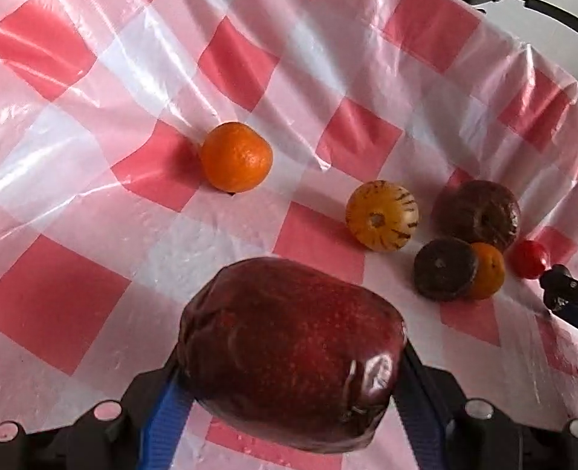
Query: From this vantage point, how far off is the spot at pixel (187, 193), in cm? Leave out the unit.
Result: 21.6
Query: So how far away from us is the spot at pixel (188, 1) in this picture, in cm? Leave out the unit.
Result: 22.5
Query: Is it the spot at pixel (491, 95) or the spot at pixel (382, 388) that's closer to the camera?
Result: spot at pixel (382, 388)
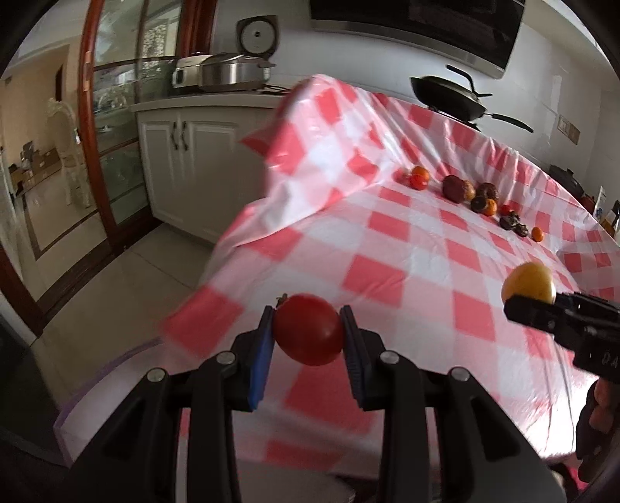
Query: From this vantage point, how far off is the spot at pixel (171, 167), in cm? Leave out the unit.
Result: 92.2
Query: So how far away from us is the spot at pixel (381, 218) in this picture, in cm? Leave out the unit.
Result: 31.1
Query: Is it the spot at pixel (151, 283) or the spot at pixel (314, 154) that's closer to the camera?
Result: spot at pixel (314, 154)
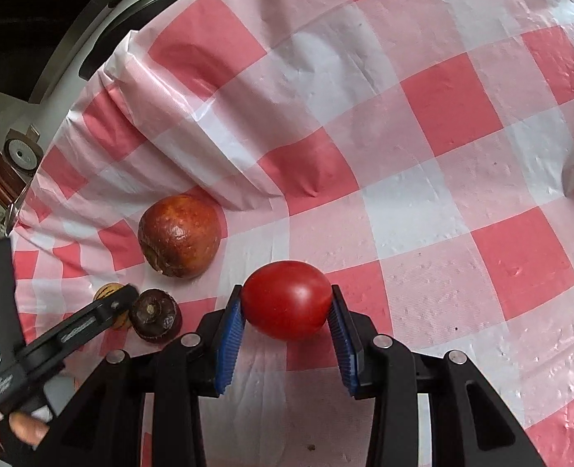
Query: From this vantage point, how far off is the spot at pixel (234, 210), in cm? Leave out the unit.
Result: 21.0
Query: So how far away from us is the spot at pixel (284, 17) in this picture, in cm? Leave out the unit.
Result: 9.8
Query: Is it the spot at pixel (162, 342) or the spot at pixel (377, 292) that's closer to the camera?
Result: spot at pixel (377, 292)
